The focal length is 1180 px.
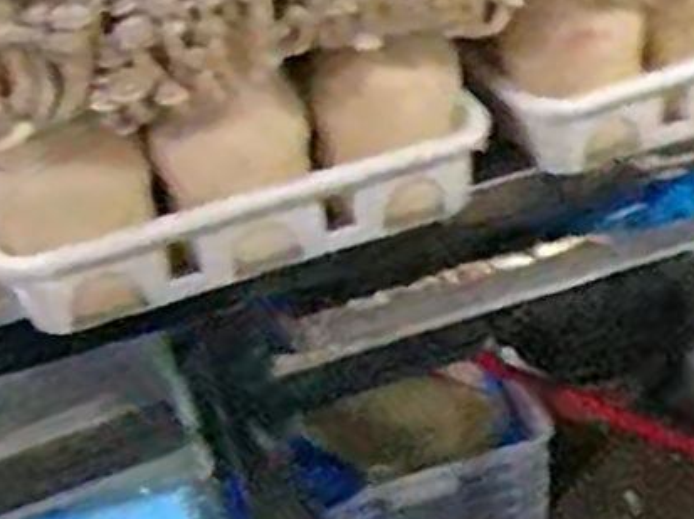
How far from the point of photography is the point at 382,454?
1.816 metres

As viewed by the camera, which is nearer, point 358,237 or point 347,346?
point 358,237

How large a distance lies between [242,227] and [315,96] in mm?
137

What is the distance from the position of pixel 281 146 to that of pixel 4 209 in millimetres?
242

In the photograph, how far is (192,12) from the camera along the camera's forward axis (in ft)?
2.956

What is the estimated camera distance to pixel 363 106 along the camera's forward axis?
1040 millimetres

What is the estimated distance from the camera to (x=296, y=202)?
104.2 cm

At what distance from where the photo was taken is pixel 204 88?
0.923 m

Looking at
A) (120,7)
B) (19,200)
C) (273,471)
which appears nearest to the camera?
(120,7)

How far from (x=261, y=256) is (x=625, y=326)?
93.7 cm

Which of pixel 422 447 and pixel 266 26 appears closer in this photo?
pixel 266 26

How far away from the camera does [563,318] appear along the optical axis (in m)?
1.836

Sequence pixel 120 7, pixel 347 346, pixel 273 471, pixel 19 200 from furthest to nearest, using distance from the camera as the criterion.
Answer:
pixel 273 471
pixel 347 346
pixel 19 200
pixel 120 7

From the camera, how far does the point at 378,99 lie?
104.1 centimetres

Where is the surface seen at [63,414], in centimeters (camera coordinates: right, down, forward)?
(-53.2, 29.1, 226.6)

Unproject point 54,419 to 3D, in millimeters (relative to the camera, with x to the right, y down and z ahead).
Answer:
(-549, 301, 2271)

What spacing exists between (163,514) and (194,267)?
0.860m

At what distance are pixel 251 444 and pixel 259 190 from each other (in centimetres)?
80.9

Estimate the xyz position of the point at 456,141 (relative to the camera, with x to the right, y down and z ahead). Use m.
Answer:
(0.098, -0.105, 1.048)

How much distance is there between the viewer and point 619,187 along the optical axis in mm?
1282

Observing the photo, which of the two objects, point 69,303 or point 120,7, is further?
point 69,303

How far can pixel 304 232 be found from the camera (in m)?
1.068

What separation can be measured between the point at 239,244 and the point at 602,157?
366 millimetres
